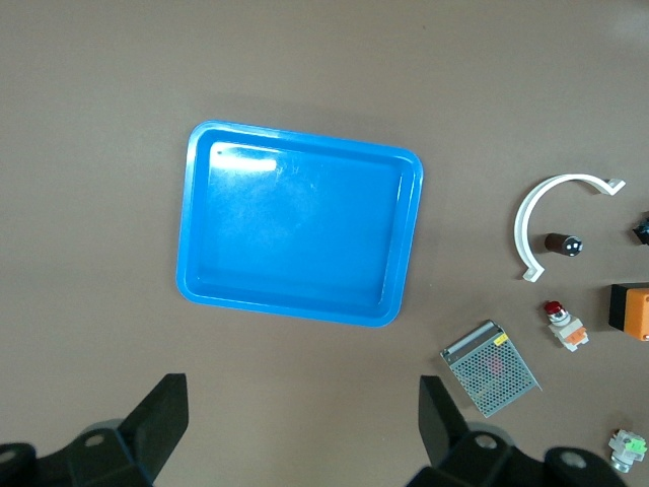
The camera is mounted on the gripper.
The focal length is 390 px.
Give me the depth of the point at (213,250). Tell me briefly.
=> Maybe 0.595 m.
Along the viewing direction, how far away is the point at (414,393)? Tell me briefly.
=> About 0.645 m from the camera.
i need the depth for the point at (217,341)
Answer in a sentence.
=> I'd say 0.620 m.
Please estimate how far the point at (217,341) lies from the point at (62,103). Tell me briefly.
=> About 0.413 m, straight-line.
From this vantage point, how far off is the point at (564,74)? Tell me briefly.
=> About 0.575 m from the camera.
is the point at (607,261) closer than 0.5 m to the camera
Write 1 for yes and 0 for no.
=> 0
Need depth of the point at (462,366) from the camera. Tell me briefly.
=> 0.609 m, roughly.
